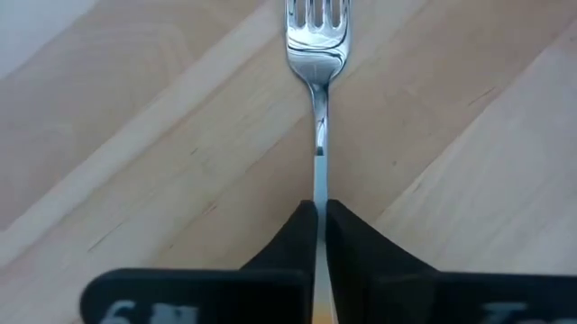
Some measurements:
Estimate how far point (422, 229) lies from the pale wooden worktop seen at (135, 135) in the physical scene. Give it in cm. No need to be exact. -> Estimated: 10 cm.
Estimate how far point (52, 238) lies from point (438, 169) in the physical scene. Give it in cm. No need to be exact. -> Estimated: 13 cm.
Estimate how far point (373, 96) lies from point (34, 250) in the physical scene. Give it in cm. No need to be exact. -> Estimated: 12 cm.
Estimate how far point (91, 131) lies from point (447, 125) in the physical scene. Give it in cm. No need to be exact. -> Estimated: 12 cm.
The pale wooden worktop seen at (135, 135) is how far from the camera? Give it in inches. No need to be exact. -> Depth: 4 in.
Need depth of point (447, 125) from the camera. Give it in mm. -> It's roughly 97 mm from the lens.
